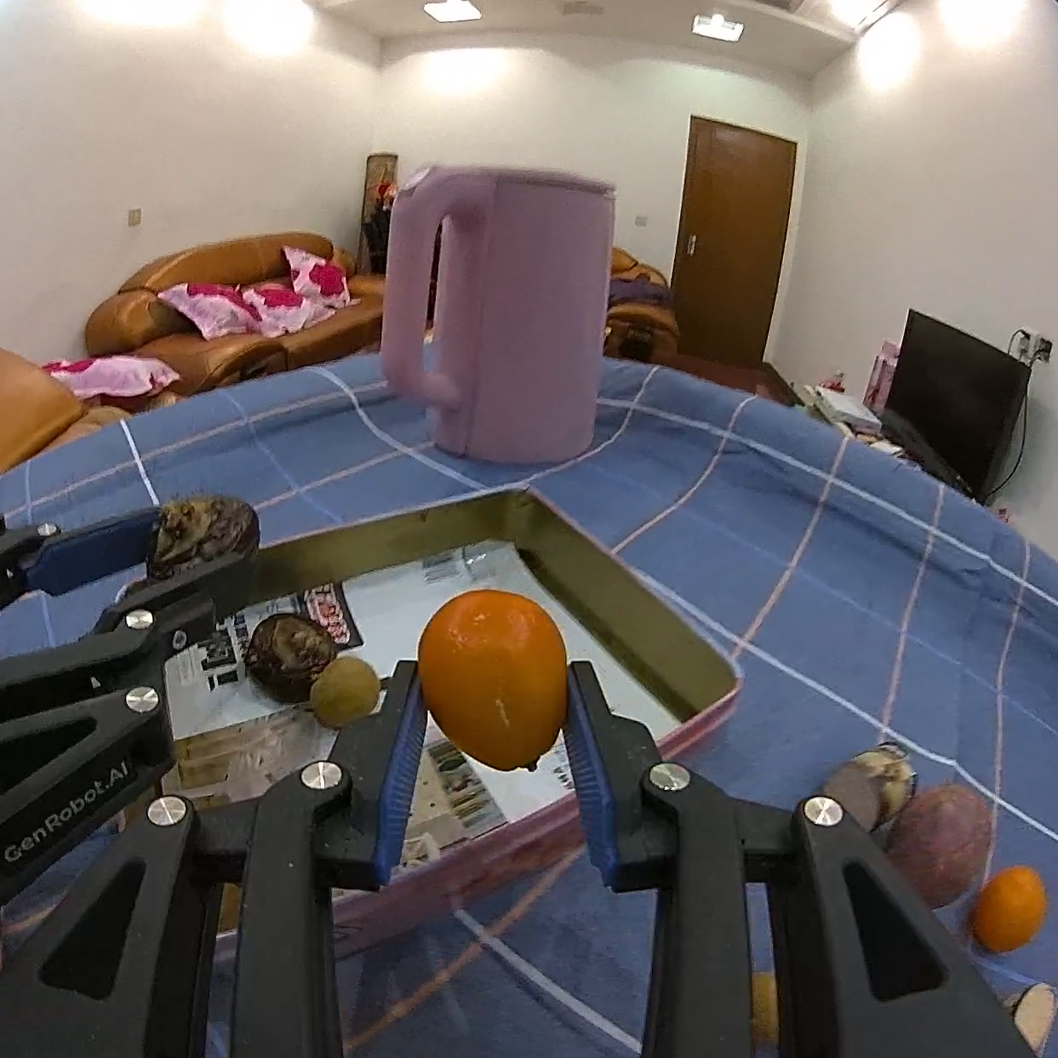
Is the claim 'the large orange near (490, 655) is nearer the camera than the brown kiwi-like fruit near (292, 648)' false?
No.
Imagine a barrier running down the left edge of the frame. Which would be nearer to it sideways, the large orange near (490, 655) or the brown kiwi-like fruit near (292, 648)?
The brown kiwi-like fruit.
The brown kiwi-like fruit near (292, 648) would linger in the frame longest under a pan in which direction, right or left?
Left.
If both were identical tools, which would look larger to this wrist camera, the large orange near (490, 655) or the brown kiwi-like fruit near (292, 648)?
The large orange.
